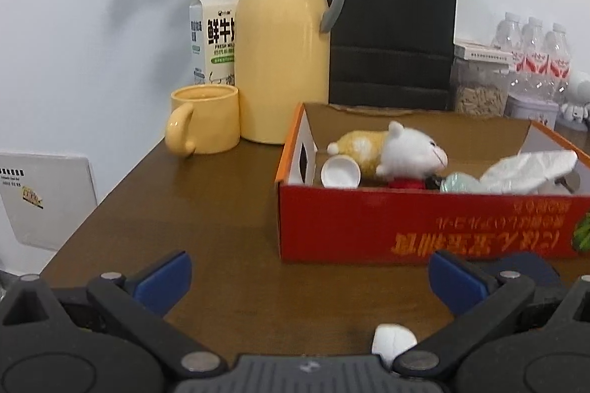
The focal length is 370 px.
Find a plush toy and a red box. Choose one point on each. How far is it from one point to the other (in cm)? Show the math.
Plush toy: pixel (400, 153), depth ≈ 32.6 cm
Red box: pixel (378, 224), depth ≈ 26.6 cm
Gap in the image plane ≈ 6.2 cm
Depth gap = 32.6 - 26.6 = 6.0 cm
Straight-line distance = sqrt(gap in the image plane^2 + depth gap^2) = sqrt(6.2^2 + 6.0^2) = 8.6 cm
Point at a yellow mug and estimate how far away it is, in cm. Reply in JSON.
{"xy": [203, 121], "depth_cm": 46.8}
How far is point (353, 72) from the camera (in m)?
0.63
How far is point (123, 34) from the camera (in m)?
0.71
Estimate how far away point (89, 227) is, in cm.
31.6
